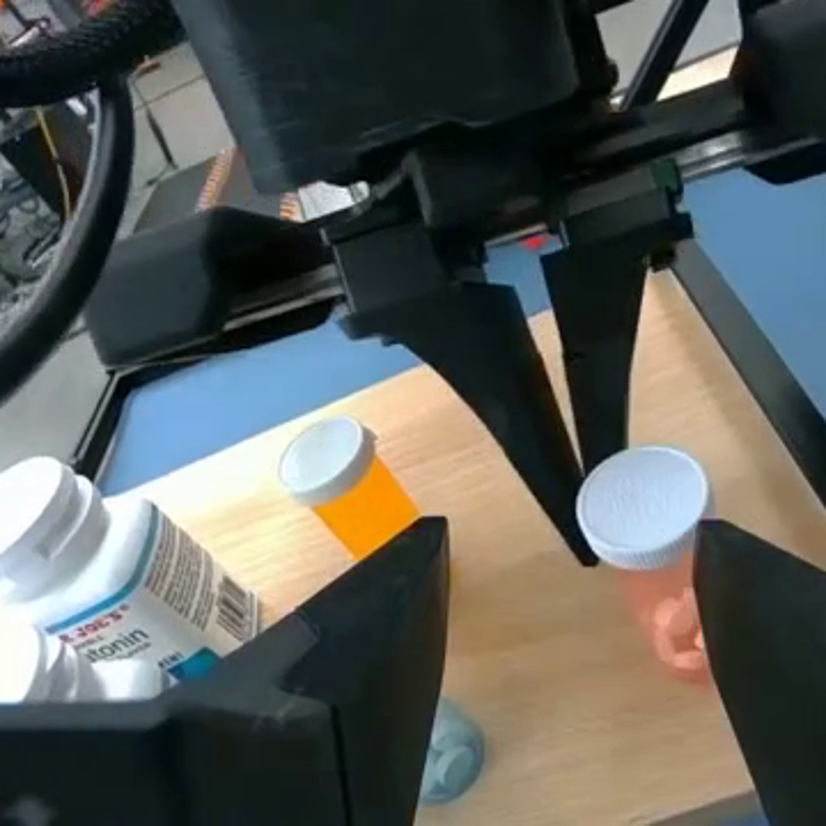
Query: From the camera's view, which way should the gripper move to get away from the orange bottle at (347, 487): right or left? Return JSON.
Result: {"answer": "right"}
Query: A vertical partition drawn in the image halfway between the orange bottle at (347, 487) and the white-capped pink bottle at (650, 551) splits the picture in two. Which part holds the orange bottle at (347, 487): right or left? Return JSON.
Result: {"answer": "left"}
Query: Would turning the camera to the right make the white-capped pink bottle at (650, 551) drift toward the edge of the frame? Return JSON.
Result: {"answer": "no"}
